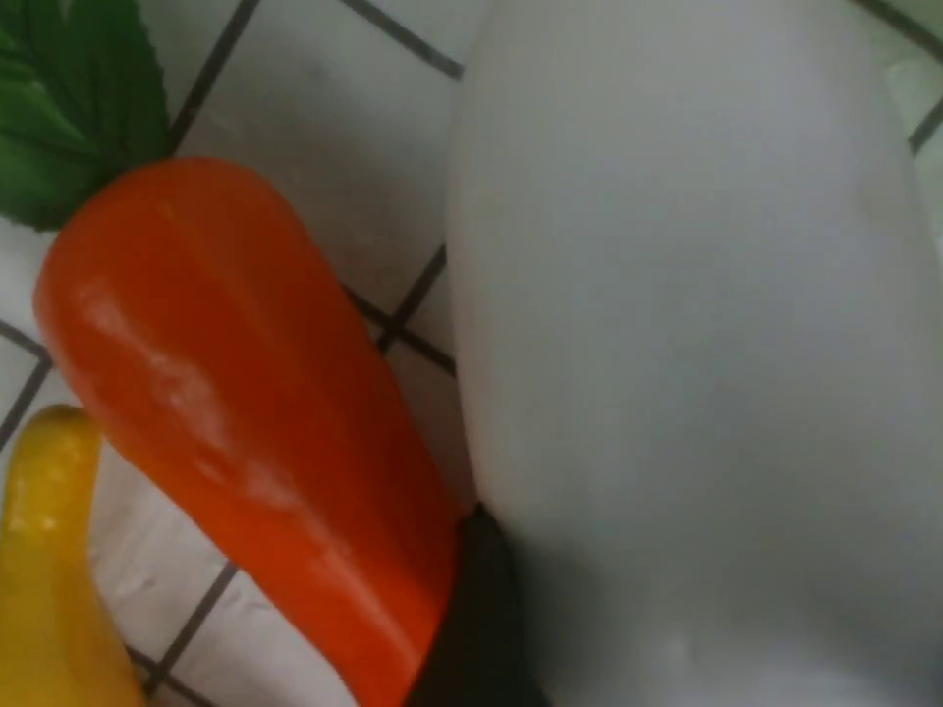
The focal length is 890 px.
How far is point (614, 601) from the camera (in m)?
0.093
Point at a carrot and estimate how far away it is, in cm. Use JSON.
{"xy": [223, 366], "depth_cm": 12.3}
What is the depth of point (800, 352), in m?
0.087
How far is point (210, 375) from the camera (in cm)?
12.3
